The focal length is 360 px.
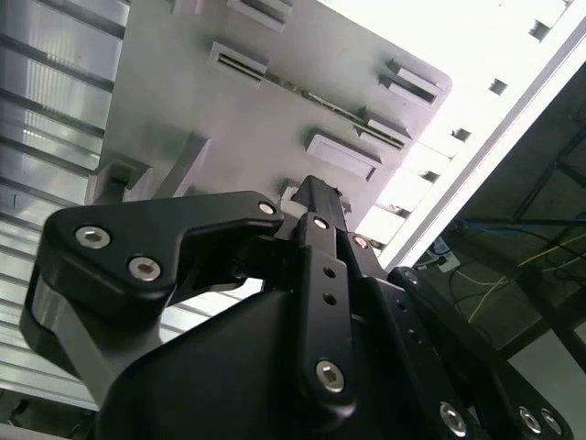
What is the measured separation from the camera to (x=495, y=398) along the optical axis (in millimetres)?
87

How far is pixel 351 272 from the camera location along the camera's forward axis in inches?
4.55

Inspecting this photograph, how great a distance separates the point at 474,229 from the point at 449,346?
131.4 centimetres

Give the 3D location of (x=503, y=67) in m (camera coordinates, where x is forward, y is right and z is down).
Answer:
(0.253, 0.149, -0.105)

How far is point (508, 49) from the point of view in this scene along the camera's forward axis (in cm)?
24.7

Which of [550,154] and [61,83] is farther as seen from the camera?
[550,154]

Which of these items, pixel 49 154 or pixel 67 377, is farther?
pixel 67 377

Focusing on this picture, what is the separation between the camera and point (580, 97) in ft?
3.451

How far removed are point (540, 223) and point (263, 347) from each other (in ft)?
4.188

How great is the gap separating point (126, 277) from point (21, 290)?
0.400 m

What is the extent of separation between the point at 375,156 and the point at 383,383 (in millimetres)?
222

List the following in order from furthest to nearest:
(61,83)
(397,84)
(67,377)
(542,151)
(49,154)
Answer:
(542,151) > (67,377) > (49,154) > (61,83) > (397,84)

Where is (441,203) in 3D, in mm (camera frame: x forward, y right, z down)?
(313, 130, -12)

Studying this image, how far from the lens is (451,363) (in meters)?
0.101

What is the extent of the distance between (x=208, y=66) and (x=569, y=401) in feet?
5.868

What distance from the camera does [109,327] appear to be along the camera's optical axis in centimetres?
7.1

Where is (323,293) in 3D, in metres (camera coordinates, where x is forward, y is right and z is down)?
(0.088, 0.008, 0.018)

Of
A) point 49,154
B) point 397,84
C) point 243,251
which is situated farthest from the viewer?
point 49,154

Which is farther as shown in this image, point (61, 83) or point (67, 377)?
point (67, 377)

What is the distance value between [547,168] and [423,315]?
133.7 cm

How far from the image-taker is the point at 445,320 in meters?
0.107

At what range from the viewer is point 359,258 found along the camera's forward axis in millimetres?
120

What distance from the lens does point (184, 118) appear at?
0.881ft
